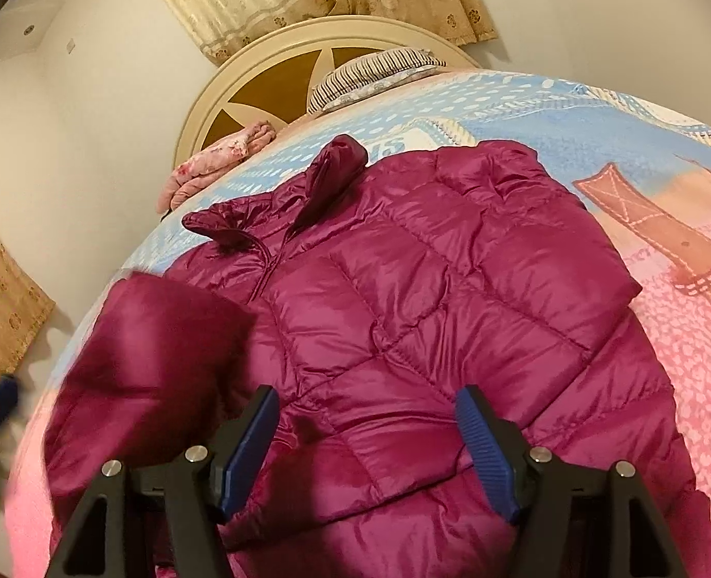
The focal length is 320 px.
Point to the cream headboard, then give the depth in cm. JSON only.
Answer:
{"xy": [271, 56], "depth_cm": 125.1}

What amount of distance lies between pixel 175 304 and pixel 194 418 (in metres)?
0.059

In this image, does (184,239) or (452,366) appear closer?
(452,366)

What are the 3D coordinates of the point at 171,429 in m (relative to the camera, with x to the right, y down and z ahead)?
(-0.083, 0.061, 0.113)

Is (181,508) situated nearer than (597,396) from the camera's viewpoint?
Yes

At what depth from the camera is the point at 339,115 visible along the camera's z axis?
0.966 meters

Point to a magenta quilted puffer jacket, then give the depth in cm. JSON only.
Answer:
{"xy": [415, 288], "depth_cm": 14.4}

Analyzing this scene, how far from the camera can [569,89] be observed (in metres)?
0.379

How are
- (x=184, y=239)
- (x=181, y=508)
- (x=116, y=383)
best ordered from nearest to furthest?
(x=181, y=508) < (x=116, y=383) < (x=184, y=239)

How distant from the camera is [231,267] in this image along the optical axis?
0.279m

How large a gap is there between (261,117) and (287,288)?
1639 millimetres

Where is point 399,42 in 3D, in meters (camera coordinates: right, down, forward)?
(0.200, -1.223, 1.197)

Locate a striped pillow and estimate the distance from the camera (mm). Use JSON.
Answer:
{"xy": [374, 77], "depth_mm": 1111}

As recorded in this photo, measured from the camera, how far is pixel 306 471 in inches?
4.02

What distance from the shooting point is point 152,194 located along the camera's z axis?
1.769m

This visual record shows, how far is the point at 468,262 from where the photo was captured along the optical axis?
13.8cm

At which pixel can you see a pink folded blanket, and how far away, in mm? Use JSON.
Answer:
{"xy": [219, 159], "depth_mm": 1108}

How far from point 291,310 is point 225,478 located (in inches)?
4.86

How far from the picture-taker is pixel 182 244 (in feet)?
1.840

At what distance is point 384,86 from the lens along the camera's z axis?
3.552 ft

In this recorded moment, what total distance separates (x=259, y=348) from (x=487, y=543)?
5.60 inches
